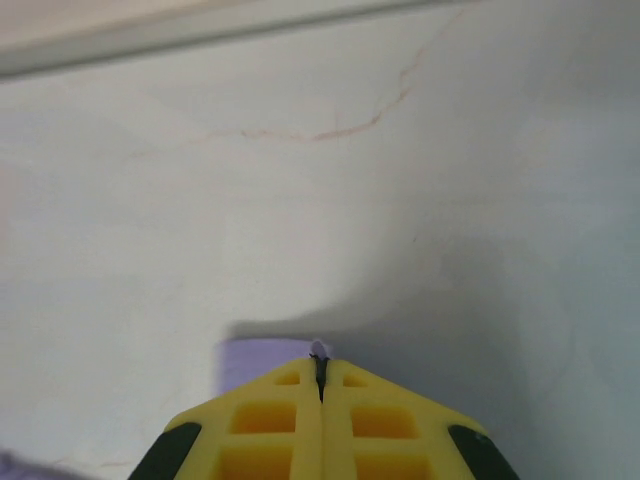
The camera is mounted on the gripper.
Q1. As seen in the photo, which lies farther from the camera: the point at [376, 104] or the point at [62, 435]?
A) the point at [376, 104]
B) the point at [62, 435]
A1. B) the point at [62, 435]

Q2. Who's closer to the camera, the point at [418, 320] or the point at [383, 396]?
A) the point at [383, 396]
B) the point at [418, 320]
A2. A) the point at [383, 396]

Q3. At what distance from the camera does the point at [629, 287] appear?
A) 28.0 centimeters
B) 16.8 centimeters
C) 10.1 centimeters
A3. B) 16.8 centimeters

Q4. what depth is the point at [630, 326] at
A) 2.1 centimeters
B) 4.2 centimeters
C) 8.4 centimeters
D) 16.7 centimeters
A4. D) 16.7 centimeters

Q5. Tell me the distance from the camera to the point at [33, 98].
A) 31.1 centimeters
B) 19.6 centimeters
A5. A) 31.1 centimeters

